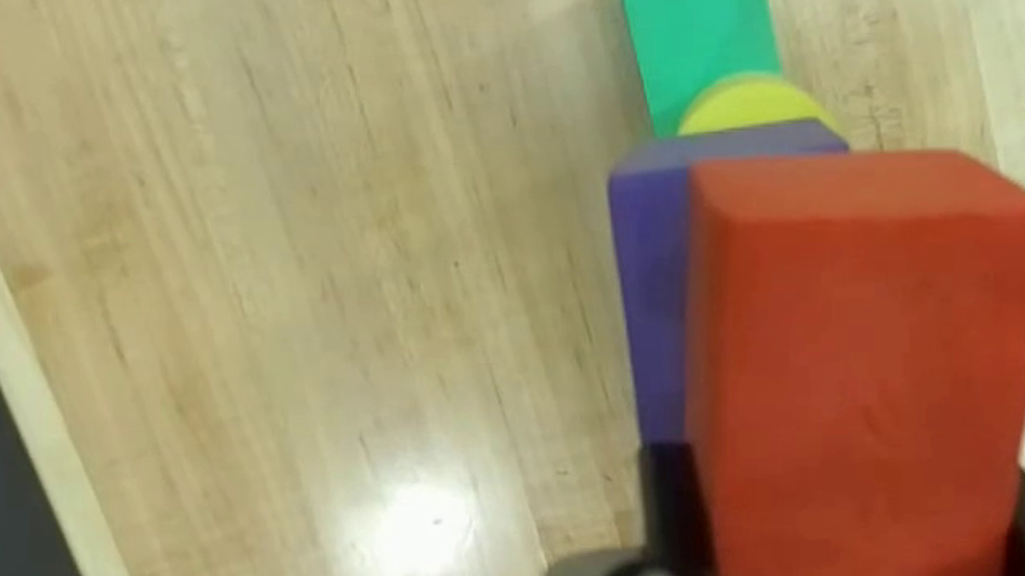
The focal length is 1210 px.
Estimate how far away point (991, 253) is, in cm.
12.8
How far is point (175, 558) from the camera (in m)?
0.46
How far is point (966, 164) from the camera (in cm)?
14.7
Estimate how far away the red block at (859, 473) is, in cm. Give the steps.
Actual span: about 3.6 cm
Edges: (699, 468), (1018, 479)
Span in pixels = sqrt((1018 - 699)^2 + (479 - 468)^2) = 319 px
Distance from the camera = focal length * actual span / span in pixels = 1210 * 3.6 / 319 = 13.7 cm
